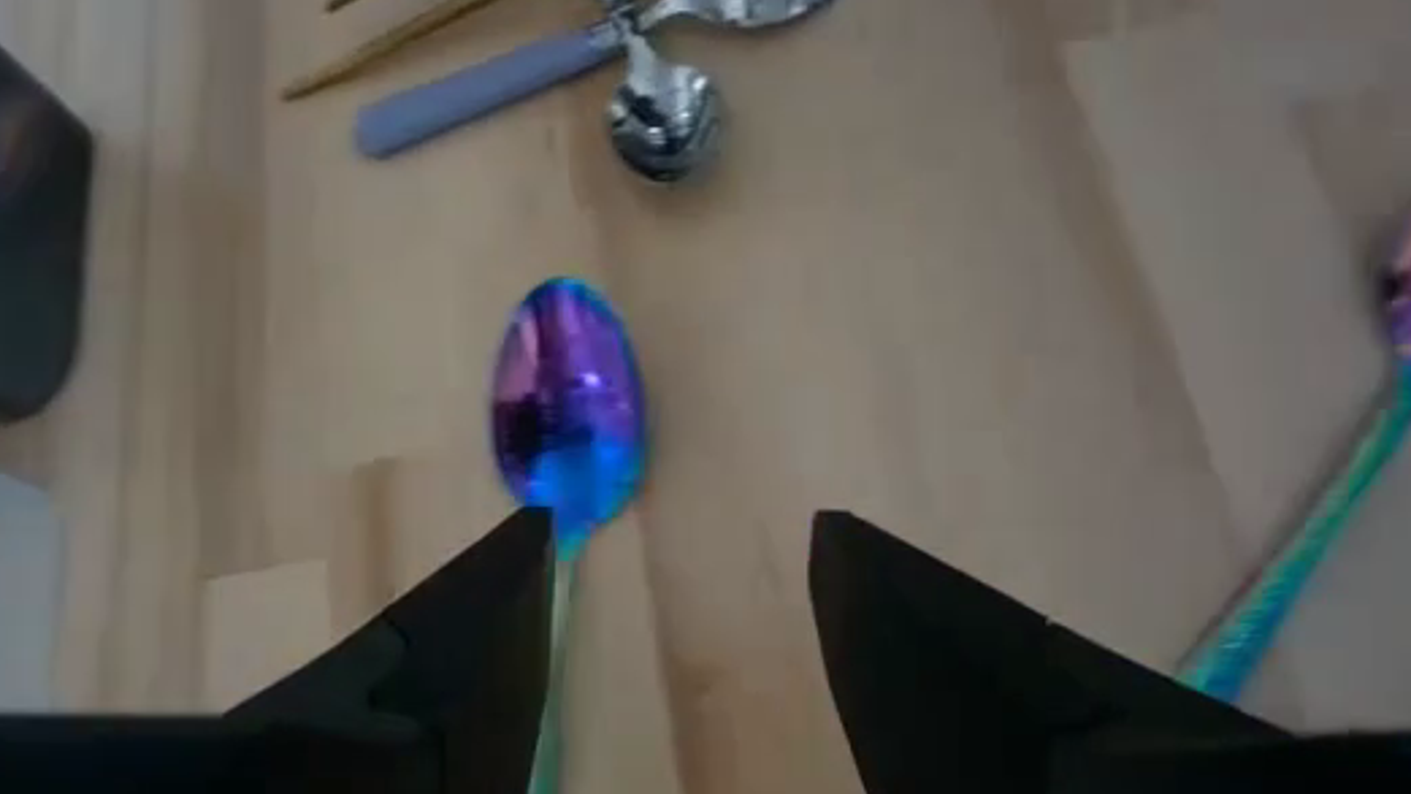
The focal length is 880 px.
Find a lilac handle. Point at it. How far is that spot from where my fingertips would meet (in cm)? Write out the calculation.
Where the fingertips would meet: at (698, 561), depth: about 11.0 cm
Lilac handle: at (478, 90), depth: about 28.1 cm
Ahead = object depth - fingertip depth = 28.1 - 11.0 = 17.1 cm
Right of the fingertips: about -5.5 cm
Down from the fingertips: about -12.0 cm
Total distance = sqrt(ahead^2 + right^2 + down^2) = sqrt(17.1^2 + (-5.5)^2 + (-12.0)^2) = 21.6 cm
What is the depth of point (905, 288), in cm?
23.8
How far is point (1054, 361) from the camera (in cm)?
22.4
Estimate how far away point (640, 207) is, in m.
0.264
